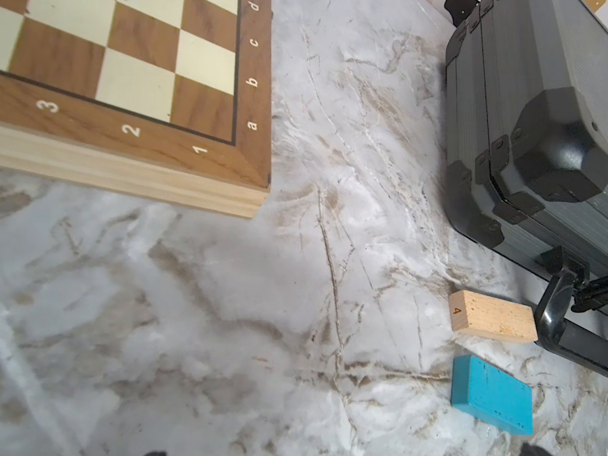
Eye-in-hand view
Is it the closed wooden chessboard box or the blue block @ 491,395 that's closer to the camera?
the closed wooden chessboard box
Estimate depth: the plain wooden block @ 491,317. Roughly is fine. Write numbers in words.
twenty-four centimetres
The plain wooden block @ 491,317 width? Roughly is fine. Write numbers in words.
three centimetres
